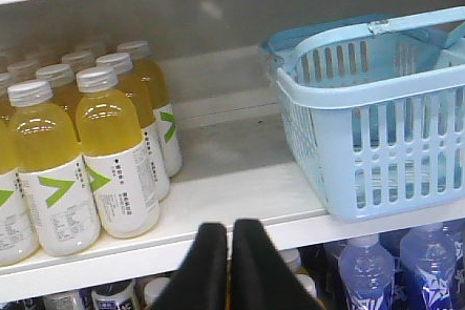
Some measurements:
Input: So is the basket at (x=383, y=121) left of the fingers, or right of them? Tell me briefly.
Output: Going by the photo, right.
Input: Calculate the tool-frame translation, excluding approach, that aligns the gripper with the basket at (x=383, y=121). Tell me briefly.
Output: Go 5.8 in right and 3.9 in down.
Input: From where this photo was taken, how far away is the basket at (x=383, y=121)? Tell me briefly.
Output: Estimated at 18.9 in.
